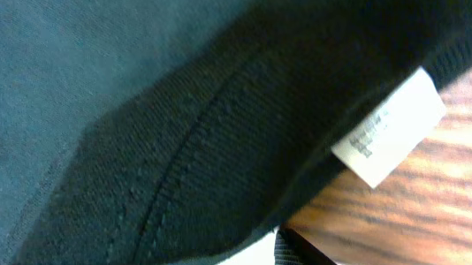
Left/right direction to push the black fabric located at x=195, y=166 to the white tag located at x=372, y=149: right.
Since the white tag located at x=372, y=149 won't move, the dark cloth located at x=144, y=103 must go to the right in the image to meet it.
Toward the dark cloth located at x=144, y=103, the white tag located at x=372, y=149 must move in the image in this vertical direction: up.
